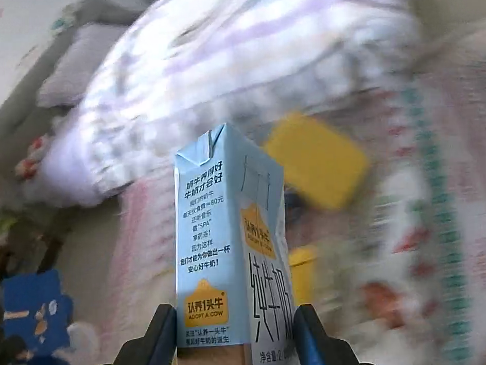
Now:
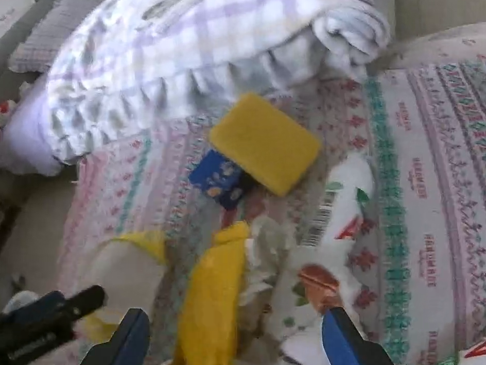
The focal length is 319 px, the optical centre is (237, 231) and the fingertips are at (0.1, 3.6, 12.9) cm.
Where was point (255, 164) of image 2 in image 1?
[308, 183]
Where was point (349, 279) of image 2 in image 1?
[411, 291]
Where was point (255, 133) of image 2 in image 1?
[304, 151]
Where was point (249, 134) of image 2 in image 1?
[299, 153]
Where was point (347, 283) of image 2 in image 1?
[410, 295]
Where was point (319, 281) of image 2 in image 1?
[383, 296]
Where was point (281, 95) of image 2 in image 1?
[321, 111]
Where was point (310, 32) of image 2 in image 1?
[344, 46]
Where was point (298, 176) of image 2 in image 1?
[352, 191]
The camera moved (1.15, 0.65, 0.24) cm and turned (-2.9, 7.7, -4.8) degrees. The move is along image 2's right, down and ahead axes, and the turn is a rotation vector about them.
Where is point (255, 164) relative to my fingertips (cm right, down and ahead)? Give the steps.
Same point in image 1: (308, 183)
Lens distortion: too large to triangulate
Depth ≈ 25.9 cm
Right of the camera = (x - centre x) · depth / focal length = (255 - 237) · 25.9 / 319 = 1.5 cm
Down from the camera = (y - centre y) · depth / focal length = (164 - 231) · 25.9 / 319 = -5.4 cm
From the fingertips = (right, down, depth) - fingertips = (1.5, -5.4, 25.9) - (0.1, 3.6, 12.9) = (1.4, -9.0, 13.0) cm
Would closing now pinch that exact spot? no
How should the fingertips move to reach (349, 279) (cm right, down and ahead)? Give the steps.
Same point in image 1: (411, 291)
Lens distortion: too large to triangulate
Depth ≈ 18.6 cm
Right of the camera ≈ 6.9 cm
Down from the camera ≈ 2.9 cm
From the fingertips = (right, down, depth) - fingertips = (6.9, 2.9, 18.6) - (0.1, 3.6, 12.9) = (6.8, -0.7, 5.7) cm
Would closing now pinch that exact spot? no
